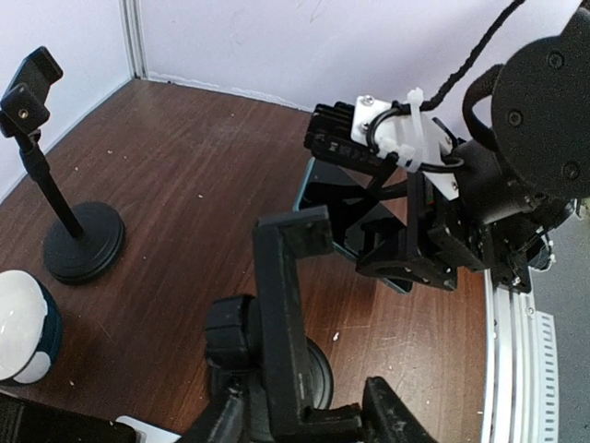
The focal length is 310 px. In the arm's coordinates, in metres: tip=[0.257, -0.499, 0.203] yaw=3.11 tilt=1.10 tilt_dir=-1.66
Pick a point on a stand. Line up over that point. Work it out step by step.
Stand: at (83, 245)
Where the gripper would land: (306, 392)
Gap right in the image ≈ -0.235 m
Gap up in the image ≈ 0.151 m
Image right, in the arm's axes = (cos(yaw), sin(yaw)) = (cos(3.11), sin(3.11)) = (-1.000, 0.032)
Image up, in the arm's axes = (-sin(yaw), cos(yaw)) = (-0.032, -1.000)
Move = gap right × image right + gap up × image up = -0.235 × (-1.000, 0.032) + 0.151 × (-0.032, -1.000) = (0.230, -0.159) m
Target = tip + move = (0.257, -0.499) + (0.230, -0.159) = (0.487, -0.658) m
Distance to move = √(0.230² + (-0.159)²) = 0.280 m
Lined up before moving (within 0.02 m)? 0.280 ≥ 0.02, so no
